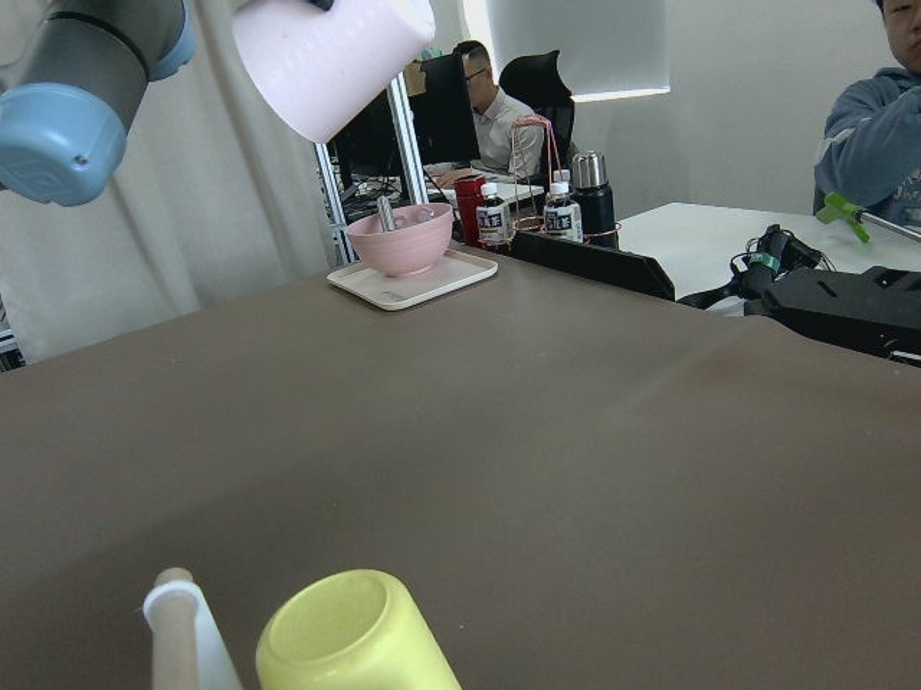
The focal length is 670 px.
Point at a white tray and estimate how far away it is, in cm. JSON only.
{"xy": [458, 269], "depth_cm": 116.5}
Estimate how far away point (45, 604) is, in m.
0.533
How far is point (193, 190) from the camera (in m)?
1.687
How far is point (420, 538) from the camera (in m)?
0.522
